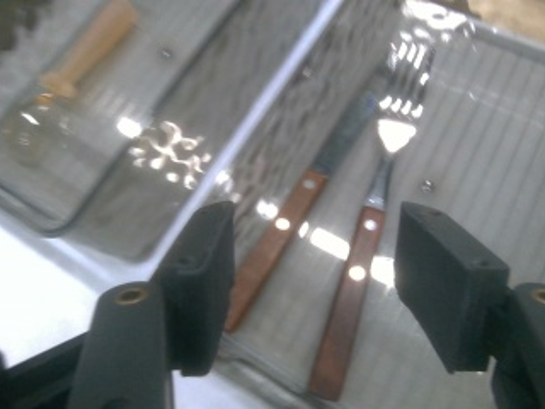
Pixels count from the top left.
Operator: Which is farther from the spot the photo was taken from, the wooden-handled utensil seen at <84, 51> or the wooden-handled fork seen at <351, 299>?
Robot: Probably the wooden-handled utensil.
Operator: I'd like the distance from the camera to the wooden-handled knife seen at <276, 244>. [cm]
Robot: 20.6 cm from the camera.
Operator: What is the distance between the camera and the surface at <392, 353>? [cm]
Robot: I'd say 18.7 cm.
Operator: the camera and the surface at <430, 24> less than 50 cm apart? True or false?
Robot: true
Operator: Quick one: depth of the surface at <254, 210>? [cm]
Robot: Roughly 19.2 cm.
